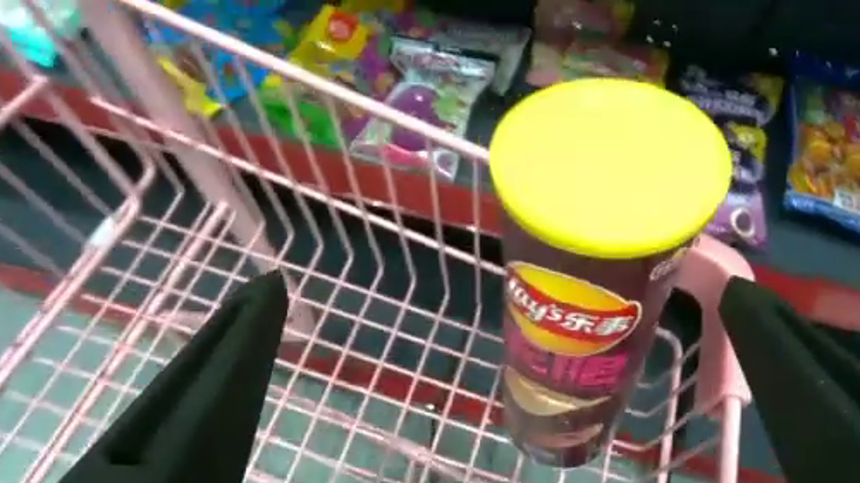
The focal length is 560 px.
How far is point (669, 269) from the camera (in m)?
0.17
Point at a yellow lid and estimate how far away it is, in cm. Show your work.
Position in the image: (609, 153)
Edge pixels: (491, 169), (731, 169)
Apparent span = 731 - 491 = 240 px
Actual span ~ 7.1 cm
Depth = focal length * actual span / apparent span = 560 * 7.1 / 240 = 16.6 cm
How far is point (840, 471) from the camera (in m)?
0.09
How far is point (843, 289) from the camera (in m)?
0.53
